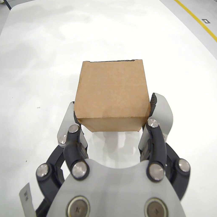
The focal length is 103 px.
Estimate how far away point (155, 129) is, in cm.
7.8
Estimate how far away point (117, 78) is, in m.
0.119
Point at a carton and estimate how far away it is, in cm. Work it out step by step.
Pixel: (111, 93)
Edges: (75, 97), (148, 95)
Size in the image = √((148 - 75)² + (97 - 95)²) = 73 px
True size ≈ 7.8 cm
Depth = focal length × true size / size in the image = 103 × 7.8 / 73 = 11.0 cm
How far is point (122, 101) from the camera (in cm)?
10.6
